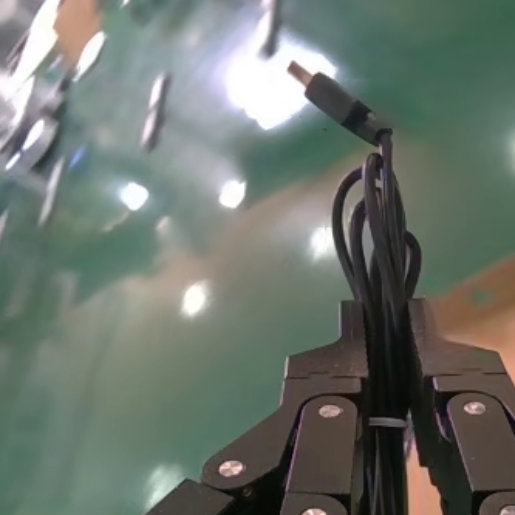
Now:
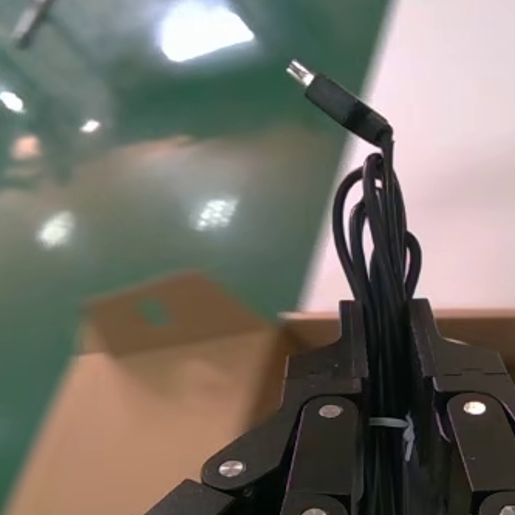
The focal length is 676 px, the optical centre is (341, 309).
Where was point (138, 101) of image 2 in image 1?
[269, 164]
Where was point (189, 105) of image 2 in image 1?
[317, 155]
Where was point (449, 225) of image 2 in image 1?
out of view
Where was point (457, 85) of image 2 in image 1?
out of view
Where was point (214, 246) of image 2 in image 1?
hidden
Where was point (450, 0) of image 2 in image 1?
out of view
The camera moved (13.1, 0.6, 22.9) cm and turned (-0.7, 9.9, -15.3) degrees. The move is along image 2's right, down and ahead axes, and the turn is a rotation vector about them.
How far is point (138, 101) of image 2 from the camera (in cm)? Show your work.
In image 1: (269, 164)
Lens distortion: small
Corrected for the turn = (269, 164) rotated by (0.7, -9.9, 15.3) degrees = (193, 121)
Parallax in x = 193 - 138 = 55 px
Pixels from centre = 193 - 341 = -148 px
Depth = (focal length * move right - pixels from centre * move ahead) / parallax = (676 * 13.1 - (-148) * 22.9) / 55 = (8855.6 - (-3389.2)) / 55 = 12244.8 / 55 = 222.6 cm
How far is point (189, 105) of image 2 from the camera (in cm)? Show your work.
In image 1: (317, 155)
Lens distortion: small
Corrected for the turn = (317, 155) rotated by (0.7, -9.9, 15.3) degrees = (243, 127)
Parallax in x = 243 - 189 = 54 px
Pixels from centre = 243 - 341 = -98 px
Depth = (focal length * move right - pixels from centre * move ahead) / parallax = (676 * 13.1 - (-98) * 22.9) / 54 = (8855.6 - (-2244.2)) / 54 = 11099.8 / 54 = 205.6 cm
